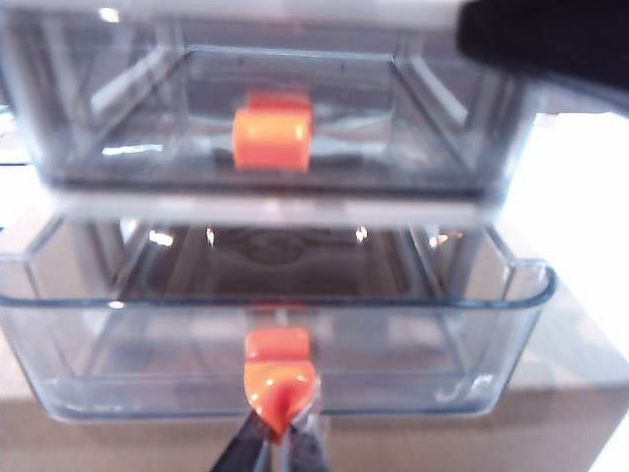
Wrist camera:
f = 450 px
> Report the depth value at the spot at (478, 411).
The spot at (478, 411) sits about 14.6 centimeters away.
> Report the depth value at the spot at (335, 200).
The spot at (335, 200) sits about 11.8 centimeters away.
> Report the depth value at the spot at (74, 215).
The spot at (74, 215) sits about 11.6 centimeters away.
> Report the depth value at the spot at (552, 15).
The spot at (552, 15) sits about 8.4 centimeters away.
> Report the depth value at the spot at (61, 211).
The spot at (61, 211) sits about 11.5 centimeters away.
> Report the depth value at the spot at (42, 143).
The spot at (42, 143) sits about 10.8 centimeters away.
> Find out if the spot at (6, 354) is farther than 30 centimeters from the camera
Nope
> Judging from the image, how far is the spot at (6, 354) from the spot at (42, 143)?
Roughly 7.9 centimeters.
